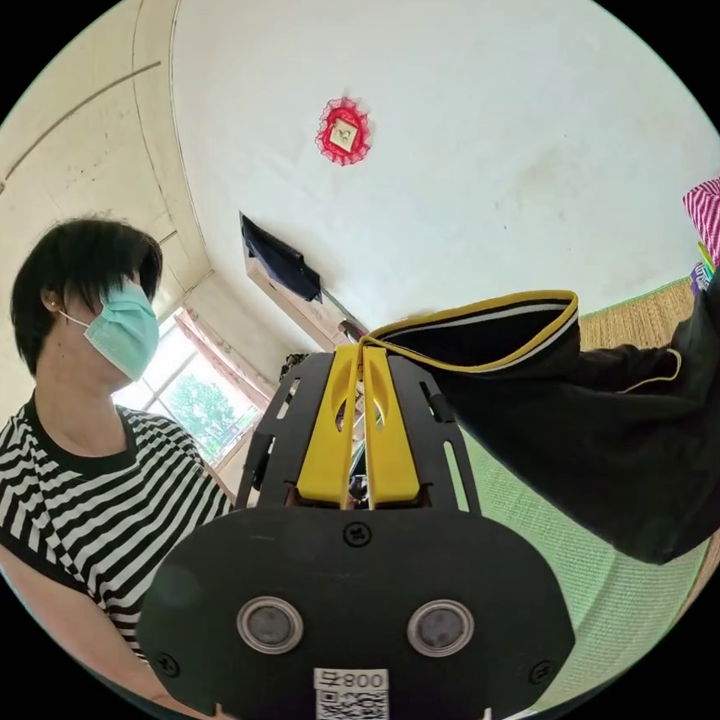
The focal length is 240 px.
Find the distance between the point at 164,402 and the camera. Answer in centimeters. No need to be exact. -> 347 centimeters
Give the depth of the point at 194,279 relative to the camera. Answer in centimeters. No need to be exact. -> 369 centimeters
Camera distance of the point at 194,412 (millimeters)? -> 3672 millimeters
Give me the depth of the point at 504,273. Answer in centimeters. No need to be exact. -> 92 centimeters
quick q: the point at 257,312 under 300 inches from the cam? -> yes
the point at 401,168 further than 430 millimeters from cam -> yes
